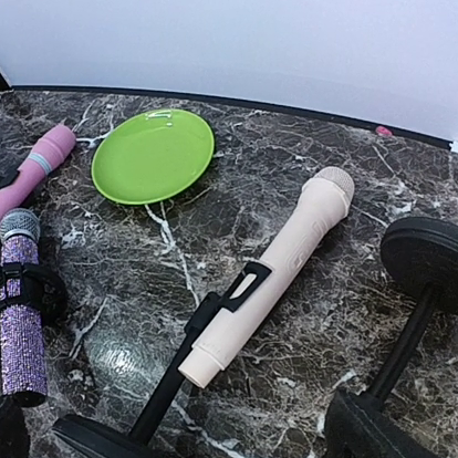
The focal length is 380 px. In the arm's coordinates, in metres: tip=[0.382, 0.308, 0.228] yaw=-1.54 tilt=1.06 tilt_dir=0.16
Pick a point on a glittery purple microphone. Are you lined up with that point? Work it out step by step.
Glittery purple microphone: at (24, 381)
Spot straight below the gripper: (240, 441)
Error right in the picture ≈ -0.157 m
Error up in the picture ≈ 0.040 m
Picture right, in the arm's axes = (cos(yaw), sin(yaw)) = (cos(-1.54), sin(-1.54)) = (0.031, -1.000)
Picture up, in the arm's axes = (-sin(yaw), cos(yaw)) = (1.000, 0.031)
Move = error right × picture right + error up × picture up = -0.157 × (0.031, -1.000) + 0.040 × (1.000, 0.031) = (0.035, 0.158) m
New position = tip + move = (0.382, 0.308) + (0.035, 0.158) = (0.417, 0.466) m
Length of the move = √(0.035² + 0.158²) = 0.162 m
Lined up (within 0.02 m)? 0.162 ≥ 0.02, so no
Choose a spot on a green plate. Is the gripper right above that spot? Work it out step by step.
Green plate: at (157, 154)
Spot straight below the gripper: (240, 441)
Error right in the picture ≈ -0.072 m
Error up in the picture ≈ 0.315 m
Picture right, in the arm's axes = (cos(yaw), sin(yaw)) = (cos(-1.54), sin(-1.54)) = (0.031, -1.000)
Picture up, in the arm's axes = (-sin(yaw), cos(yaw)) = (1.000, 0.031)
Move = error right × picture right + error up × picture up = -0.072 × (0.031, -1.000) + 0.315 × (1.000, 0.031) = (0.313, 0.082) m
New position = tip + move = (0.382, 0.308) + (0.313, 0.082) = (0.695, 0.390) m
Length of the move = √(0.313² + 0.082²) = 0.324 m
Lined up (within 0.02 m)? 0.324 ≥ 0.02, so no
